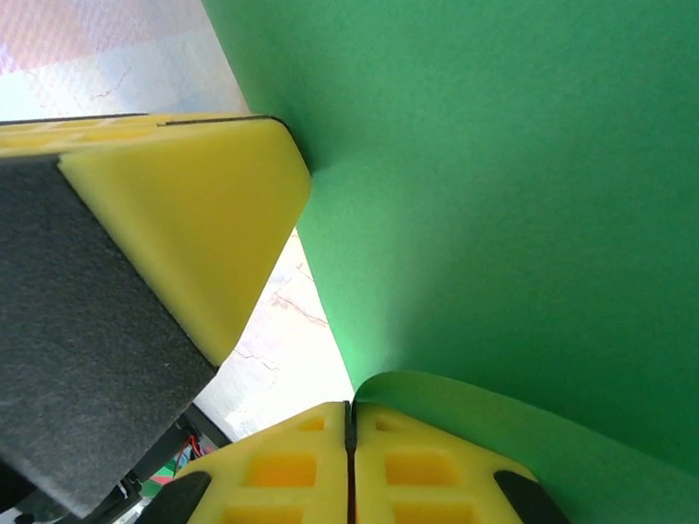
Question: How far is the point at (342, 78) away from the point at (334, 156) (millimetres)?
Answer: 14

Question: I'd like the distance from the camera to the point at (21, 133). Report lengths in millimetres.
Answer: 68

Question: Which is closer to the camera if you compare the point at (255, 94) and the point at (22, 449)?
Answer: point at (22, 449)

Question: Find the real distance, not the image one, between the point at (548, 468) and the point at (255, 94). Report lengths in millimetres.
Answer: 84

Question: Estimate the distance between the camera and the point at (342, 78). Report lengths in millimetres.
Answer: 69

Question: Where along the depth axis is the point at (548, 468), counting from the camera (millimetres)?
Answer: 62

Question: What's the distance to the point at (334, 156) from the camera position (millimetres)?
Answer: 79

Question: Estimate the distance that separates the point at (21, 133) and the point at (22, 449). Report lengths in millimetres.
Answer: 48

